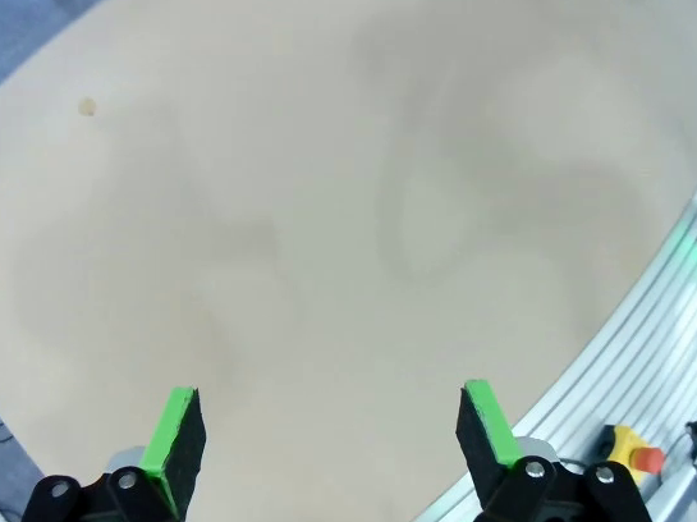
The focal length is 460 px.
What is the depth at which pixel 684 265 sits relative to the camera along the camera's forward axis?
645 millimetres

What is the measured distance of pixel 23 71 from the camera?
36.0cm

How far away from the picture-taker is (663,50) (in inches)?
19.98

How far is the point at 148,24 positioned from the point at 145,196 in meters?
0.177

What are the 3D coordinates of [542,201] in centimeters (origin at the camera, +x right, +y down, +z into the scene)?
(19.8, -6.1, 44.3)

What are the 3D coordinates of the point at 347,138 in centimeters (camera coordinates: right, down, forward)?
(-0.1, -11.1, 41.1)

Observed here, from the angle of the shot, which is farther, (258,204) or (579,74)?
(579,74)

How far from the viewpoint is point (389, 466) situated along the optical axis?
0.396 m

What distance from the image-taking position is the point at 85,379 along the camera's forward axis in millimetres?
355

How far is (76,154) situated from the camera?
1.204 feet

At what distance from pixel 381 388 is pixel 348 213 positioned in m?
0.158

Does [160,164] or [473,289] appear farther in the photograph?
[473,289]

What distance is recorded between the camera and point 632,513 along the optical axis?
0.079 meters

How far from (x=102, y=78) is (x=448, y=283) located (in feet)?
1.246

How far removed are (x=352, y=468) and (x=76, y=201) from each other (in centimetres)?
34.7

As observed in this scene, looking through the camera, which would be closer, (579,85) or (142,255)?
(142,255)

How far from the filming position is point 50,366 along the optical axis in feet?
1.147

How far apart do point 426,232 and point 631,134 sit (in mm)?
305

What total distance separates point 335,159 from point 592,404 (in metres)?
0.509

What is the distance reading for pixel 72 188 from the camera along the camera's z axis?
36.5 centimetres

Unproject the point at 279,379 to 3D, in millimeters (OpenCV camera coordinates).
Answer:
(-59, 101, 386)

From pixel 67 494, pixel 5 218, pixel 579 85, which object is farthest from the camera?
pixel 579 85

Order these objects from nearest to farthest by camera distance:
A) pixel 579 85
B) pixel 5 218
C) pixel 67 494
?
pixel 67 494 < pixel 5 218 < pixel 579 85
